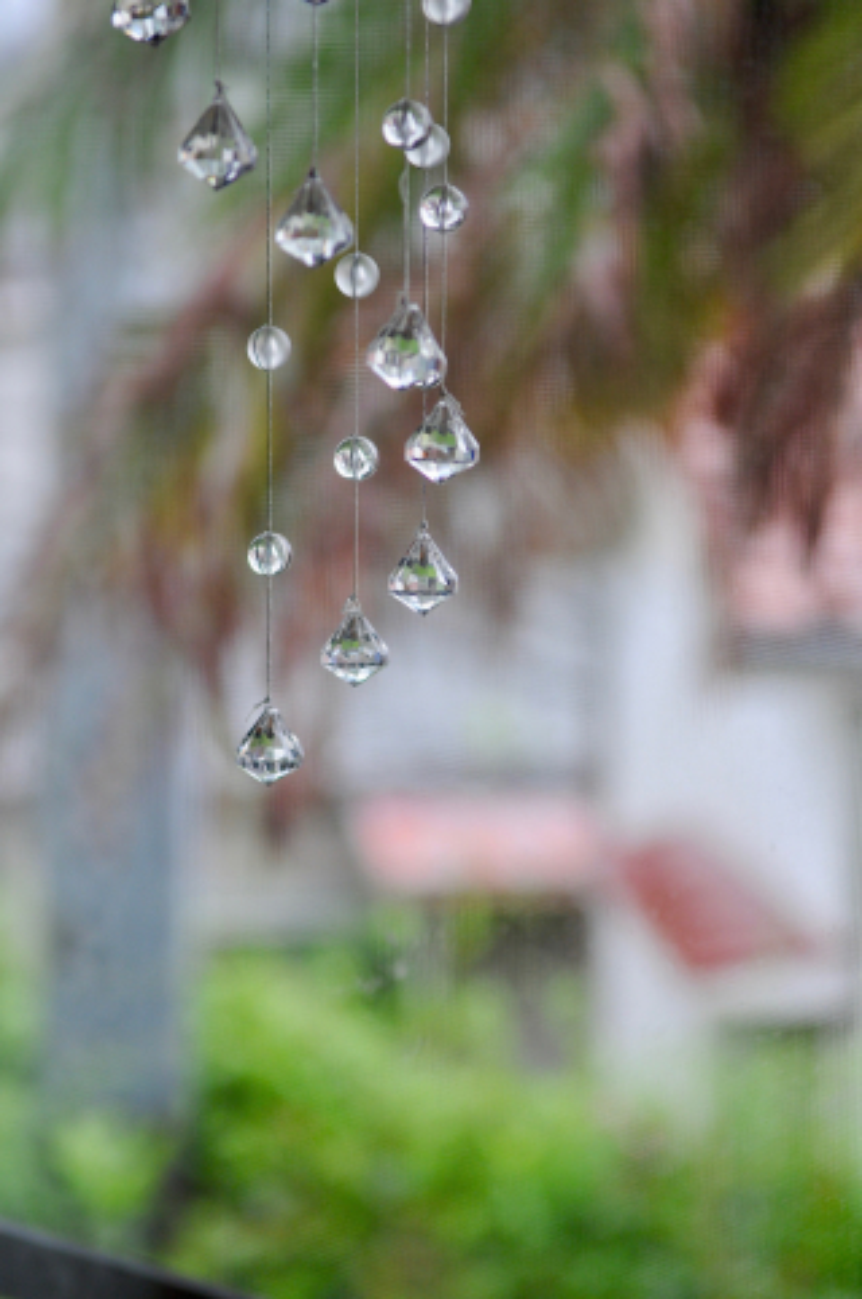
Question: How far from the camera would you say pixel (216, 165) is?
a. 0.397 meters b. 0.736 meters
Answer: b.

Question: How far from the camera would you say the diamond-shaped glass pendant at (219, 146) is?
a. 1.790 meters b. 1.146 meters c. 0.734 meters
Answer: c.

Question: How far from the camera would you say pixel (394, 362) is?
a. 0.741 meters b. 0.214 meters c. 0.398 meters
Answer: a.

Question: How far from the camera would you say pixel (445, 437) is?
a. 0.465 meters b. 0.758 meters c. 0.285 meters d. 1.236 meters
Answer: b.

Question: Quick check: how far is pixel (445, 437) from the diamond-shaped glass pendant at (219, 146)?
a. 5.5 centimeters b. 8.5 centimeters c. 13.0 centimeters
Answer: c.

